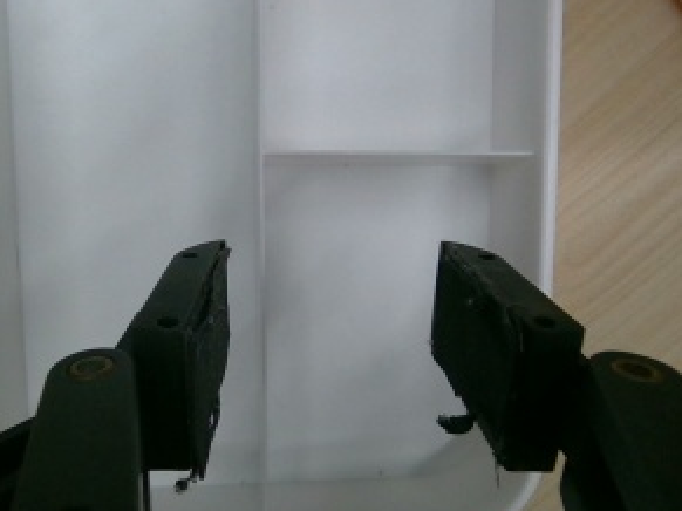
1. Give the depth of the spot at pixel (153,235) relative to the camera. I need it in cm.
The depth is 15.1 cm.
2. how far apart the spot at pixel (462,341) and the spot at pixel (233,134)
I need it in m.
They're about 0.095 m apart.
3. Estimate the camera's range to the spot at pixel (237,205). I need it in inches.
Around 6.1 in.
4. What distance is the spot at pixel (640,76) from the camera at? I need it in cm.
17.3 cm from the camera.
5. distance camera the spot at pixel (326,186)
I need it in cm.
Its depth is about 15.9 cm.
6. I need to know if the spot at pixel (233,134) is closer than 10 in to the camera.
yes
